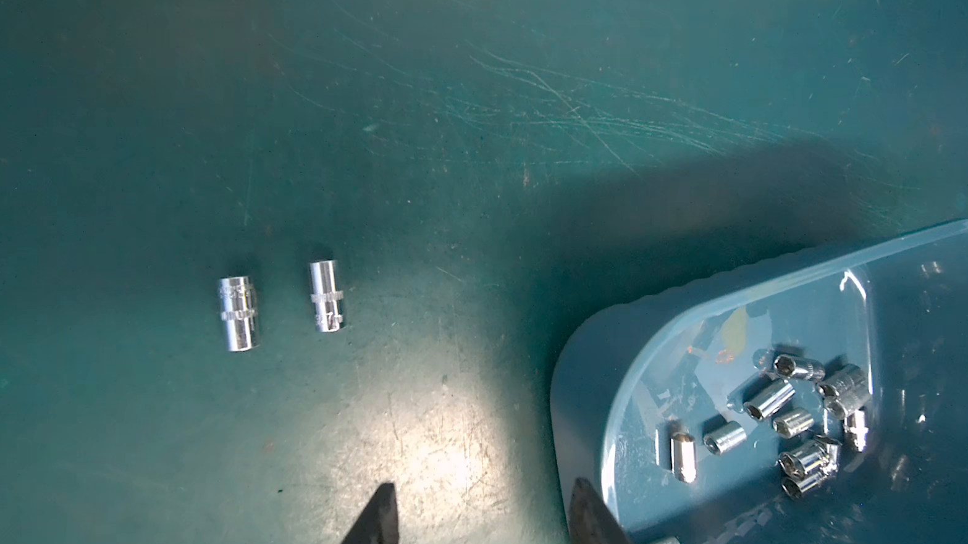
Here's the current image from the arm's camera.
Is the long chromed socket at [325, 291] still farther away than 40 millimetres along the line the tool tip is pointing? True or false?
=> true
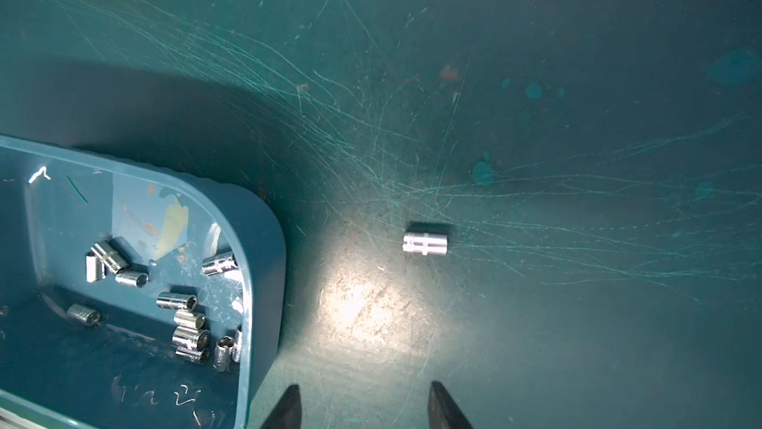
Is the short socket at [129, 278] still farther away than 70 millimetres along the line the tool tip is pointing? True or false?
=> true
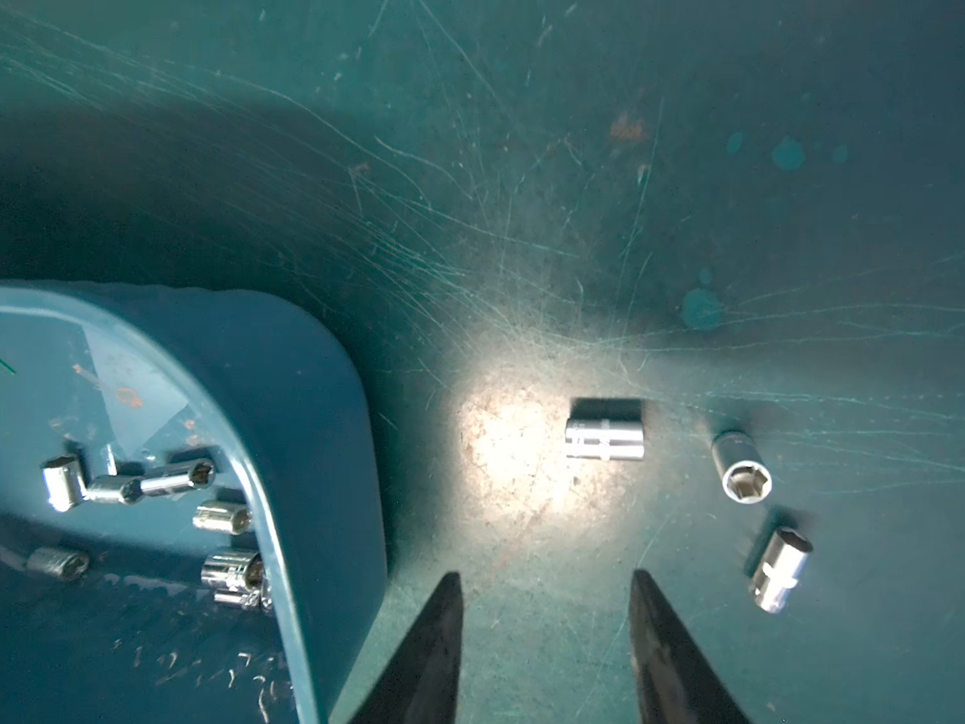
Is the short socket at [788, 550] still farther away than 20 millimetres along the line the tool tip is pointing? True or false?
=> true
